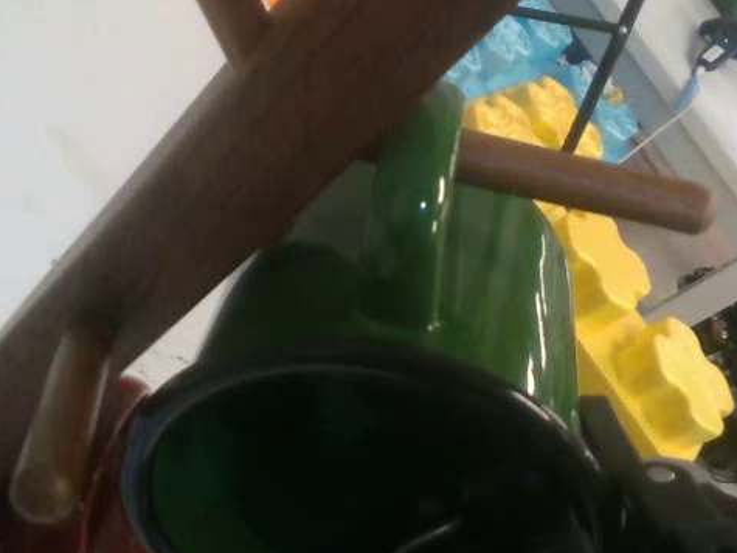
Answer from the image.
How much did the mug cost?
I can't tell what the mug cost, because nothing in the photo shows its price.
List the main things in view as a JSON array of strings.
["green mug", "wooden rack with pegs", "yellow molded tray", "blue molded tray", "red object partly hidden behind the mug", "black metal rods"]
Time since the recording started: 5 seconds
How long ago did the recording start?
5 seconds ago
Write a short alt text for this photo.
A shiny mug hangs by its handle from a wooden rack, with brightly colored molded trays behind it.
Give the depth of the wooden peg located at (596,188) relative to the camera. Give it in centimetres. Roughly is fine. Format: JSON
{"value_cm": 17}
How far is the spot at pixel (453,2) from me, looking through this camera? Give it in centimetres. Roughly is fine. Format: JSON
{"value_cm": 15}
